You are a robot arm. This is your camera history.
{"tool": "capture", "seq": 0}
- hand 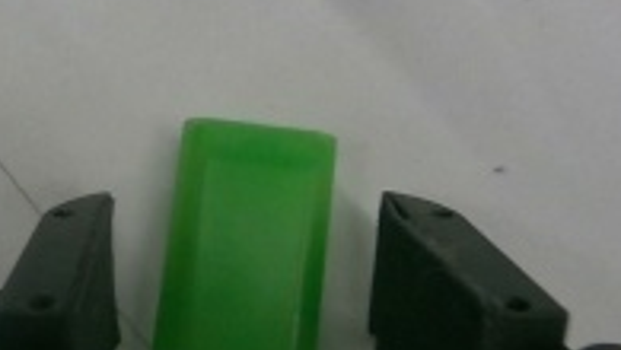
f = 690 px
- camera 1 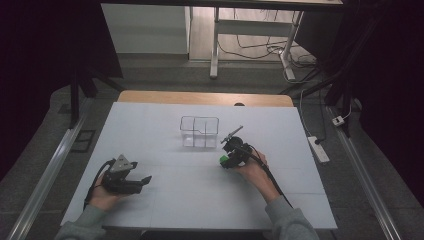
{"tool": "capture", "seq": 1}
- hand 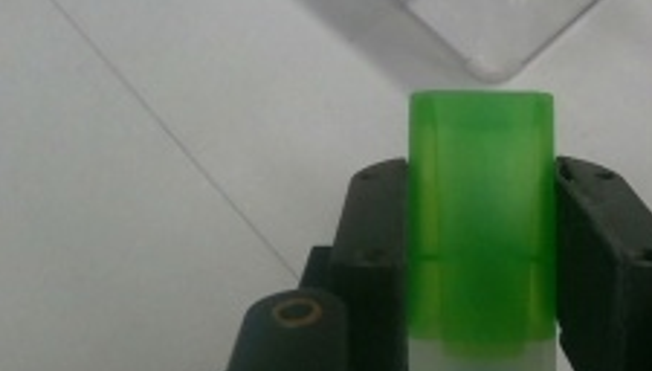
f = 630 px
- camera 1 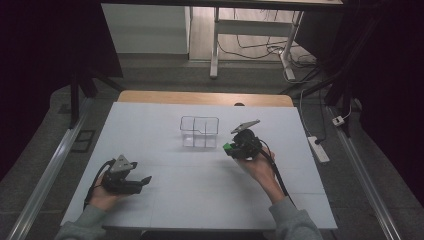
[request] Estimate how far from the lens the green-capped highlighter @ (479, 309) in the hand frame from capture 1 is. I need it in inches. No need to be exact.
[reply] 3 in
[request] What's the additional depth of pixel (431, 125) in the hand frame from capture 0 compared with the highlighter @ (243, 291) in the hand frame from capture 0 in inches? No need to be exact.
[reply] 1 in
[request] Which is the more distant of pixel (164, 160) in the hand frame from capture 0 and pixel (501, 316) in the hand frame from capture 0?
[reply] pixel (164, 160) in the hand frame from capture 0
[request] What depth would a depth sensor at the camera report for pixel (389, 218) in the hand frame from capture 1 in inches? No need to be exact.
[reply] 3 in
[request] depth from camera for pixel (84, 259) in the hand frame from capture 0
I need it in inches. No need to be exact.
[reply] 3 in
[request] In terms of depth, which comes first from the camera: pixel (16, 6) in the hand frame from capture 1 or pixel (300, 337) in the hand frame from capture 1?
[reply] pixel (300, 337) in the hand frame from capture 1
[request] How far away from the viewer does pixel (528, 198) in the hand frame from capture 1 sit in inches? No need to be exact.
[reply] 3 in
